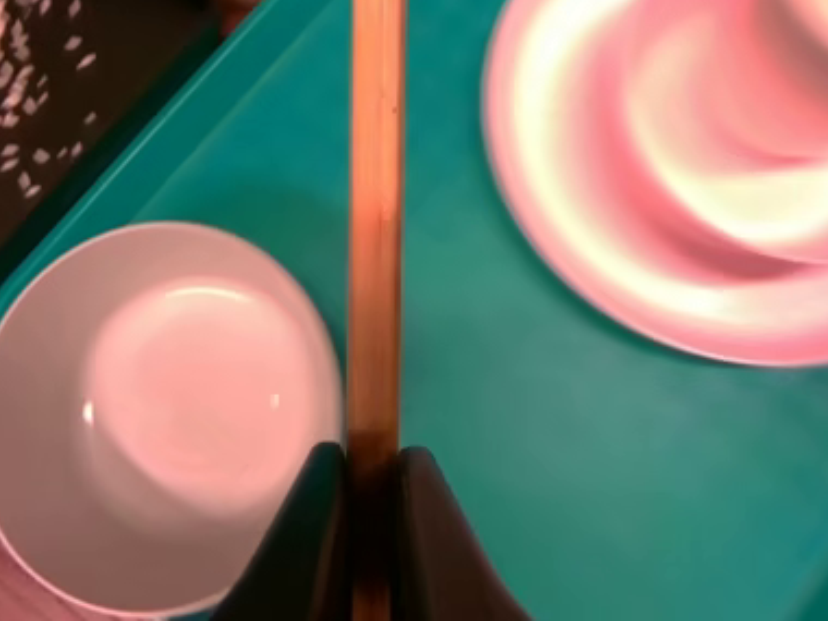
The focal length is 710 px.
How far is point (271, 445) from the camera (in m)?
0.255
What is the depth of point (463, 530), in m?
0.069
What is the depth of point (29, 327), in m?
0.235
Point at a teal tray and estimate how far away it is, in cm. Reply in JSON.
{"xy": [691, 489], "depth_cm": 24.3}
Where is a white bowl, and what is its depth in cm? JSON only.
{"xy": [160, 393], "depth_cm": 26.5}
